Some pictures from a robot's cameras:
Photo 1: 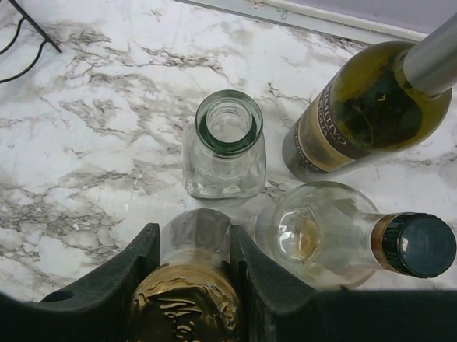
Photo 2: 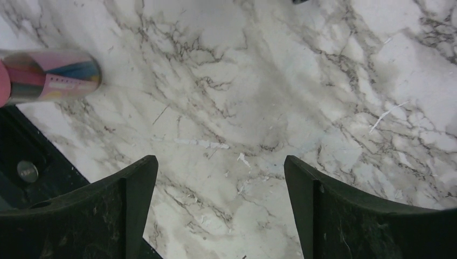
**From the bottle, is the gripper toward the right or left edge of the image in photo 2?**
right

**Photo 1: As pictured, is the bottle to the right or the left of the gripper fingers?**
right

